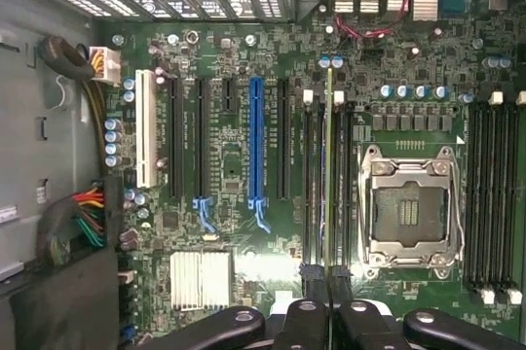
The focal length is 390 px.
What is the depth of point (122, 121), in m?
0.289
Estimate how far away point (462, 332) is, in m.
0.093
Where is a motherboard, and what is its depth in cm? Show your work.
Pixel: (278, 148)
Edges: (109, 166), (525, 169)
Size in the image = √((525 - 109)² + (169 - 166)²) = 416 px
Real size ≈ 31.7 cm
Depth = focal length · real size / size in the image = 390 · 31.7 / 416 = 29.7 cm
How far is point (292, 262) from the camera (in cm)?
29.6
